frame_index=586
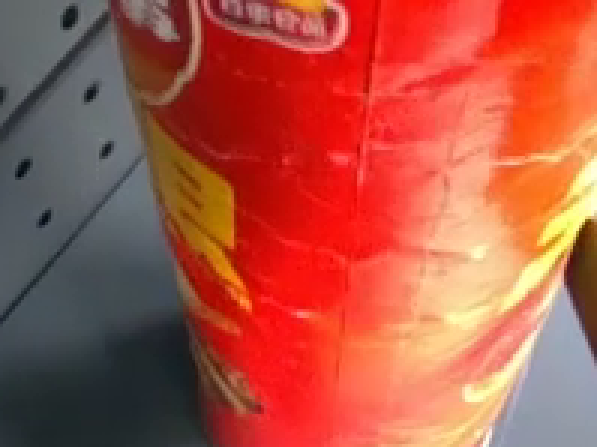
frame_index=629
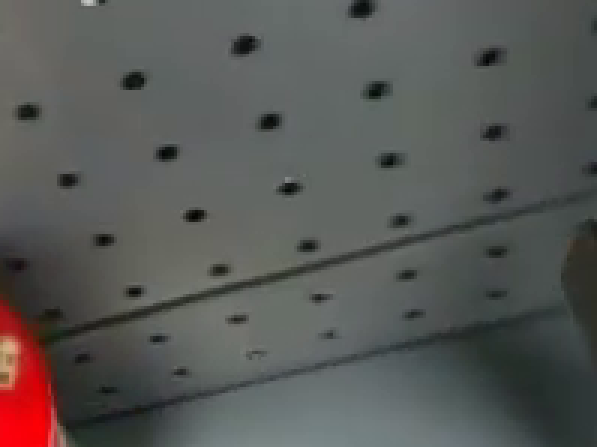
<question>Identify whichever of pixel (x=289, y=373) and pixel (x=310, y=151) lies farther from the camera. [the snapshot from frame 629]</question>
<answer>Pixel (x=289, y=373).</answer>
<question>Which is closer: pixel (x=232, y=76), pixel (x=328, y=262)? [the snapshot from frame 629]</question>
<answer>Pixel (x=232, y=76).</answer>
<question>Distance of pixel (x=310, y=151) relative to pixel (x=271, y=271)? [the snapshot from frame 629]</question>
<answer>4.7 centimeters.</answer>
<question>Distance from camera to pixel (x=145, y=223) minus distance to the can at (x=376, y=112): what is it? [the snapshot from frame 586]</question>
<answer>16.2 centimeters.</answer>
